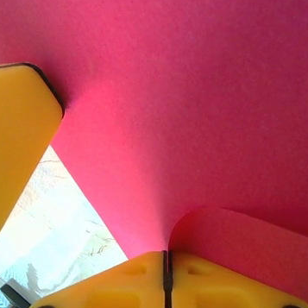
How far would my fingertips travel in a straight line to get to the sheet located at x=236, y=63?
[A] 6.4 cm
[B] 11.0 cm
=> A
